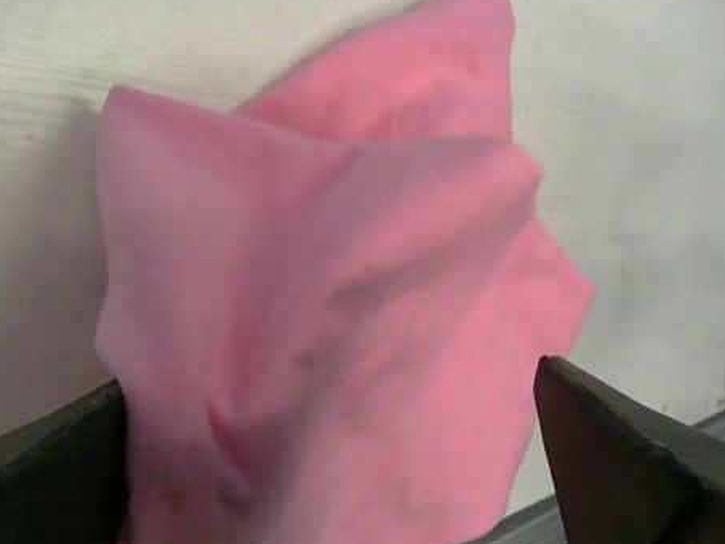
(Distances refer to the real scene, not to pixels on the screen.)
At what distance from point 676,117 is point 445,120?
1.003 ft

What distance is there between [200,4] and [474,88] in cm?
14.4

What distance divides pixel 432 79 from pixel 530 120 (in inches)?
4.09

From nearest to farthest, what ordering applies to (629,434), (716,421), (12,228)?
(629,434) < (12,228) < (716,421)

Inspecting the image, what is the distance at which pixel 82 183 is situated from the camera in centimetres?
22.1

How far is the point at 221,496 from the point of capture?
5.45 inches

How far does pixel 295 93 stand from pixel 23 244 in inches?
4.70

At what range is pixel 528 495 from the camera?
428mm

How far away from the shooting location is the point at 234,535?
5.41 inches

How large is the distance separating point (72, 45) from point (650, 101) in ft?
1.382

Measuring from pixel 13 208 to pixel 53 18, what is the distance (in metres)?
0.065

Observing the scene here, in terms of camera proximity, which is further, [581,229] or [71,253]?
[581,229]

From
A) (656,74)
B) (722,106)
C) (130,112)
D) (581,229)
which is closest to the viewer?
(130,112)

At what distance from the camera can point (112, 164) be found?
17.7 centimetres

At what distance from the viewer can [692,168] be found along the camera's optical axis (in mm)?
540

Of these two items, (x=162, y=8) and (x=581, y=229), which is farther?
(x=581, y=229)

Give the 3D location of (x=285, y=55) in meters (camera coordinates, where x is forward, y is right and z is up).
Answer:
(0.267, -0.033, 0.093)

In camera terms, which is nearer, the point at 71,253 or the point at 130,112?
the point at 130,112

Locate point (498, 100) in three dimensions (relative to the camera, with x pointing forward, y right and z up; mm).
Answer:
(335, 74, 94)

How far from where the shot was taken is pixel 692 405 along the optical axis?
0.600 m

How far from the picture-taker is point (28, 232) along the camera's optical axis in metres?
0.213

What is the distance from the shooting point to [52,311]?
0.220 metres

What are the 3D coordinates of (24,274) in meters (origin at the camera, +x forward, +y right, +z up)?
(0.213, -0.114, -0.001)
